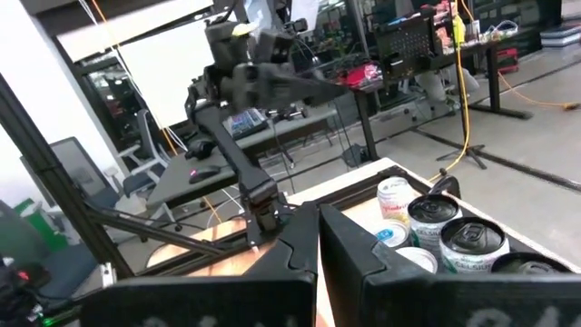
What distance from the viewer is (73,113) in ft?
9.59

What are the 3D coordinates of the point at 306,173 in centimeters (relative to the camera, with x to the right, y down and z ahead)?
(10.6, 11.0, 305.0)

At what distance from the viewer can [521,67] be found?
3.94m

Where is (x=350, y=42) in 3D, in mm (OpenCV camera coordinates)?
(612, -1355, 3274)

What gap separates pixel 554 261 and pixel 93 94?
384.3 cm

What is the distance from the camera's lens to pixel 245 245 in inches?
28.27

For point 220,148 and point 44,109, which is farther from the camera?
point 44,109

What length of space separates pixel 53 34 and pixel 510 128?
4.41 metres

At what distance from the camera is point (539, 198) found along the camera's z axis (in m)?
1.77

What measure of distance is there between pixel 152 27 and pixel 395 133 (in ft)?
9.13

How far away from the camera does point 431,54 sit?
91.33 inches

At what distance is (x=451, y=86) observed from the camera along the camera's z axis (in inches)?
126.46

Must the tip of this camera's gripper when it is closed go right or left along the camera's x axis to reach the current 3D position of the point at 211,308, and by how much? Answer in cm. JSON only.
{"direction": "left", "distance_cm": 2.1}

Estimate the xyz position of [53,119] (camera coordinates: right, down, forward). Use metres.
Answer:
(-2.344, -0.422, 2.792)

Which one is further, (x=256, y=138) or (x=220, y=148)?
(x=256, y=138)

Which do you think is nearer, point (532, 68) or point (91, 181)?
point (91, 181)

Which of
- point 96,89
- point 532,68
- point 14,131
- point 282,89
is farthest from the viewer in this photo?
point 532,68

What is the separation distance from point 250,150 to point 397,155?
2.13 metres

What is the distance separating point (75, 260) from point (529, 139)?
335.7 cm

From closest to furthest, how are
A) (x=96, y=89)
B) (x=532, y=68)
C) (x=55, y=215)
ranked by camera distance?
(x=55, y=215) < (x=96, y=89) < (x=532, y=68)

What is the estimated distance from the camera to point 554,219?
1.60m

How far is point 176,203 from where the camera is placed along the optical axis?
42.19 inches

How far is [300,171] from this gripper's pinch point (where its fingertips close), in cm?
306.1

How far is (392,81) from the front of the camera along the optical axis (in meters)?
2.31

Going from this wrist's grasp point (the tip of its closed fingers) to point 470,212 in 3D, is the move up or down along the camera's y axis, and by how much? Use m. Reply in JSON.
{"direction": "down", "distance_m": 0.079}

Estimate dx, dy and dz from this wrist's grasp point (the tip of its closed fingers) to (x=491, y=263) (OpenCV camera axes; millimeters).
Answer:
(154, 66, 135)

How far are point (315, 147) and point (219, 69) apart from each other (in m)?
3.19
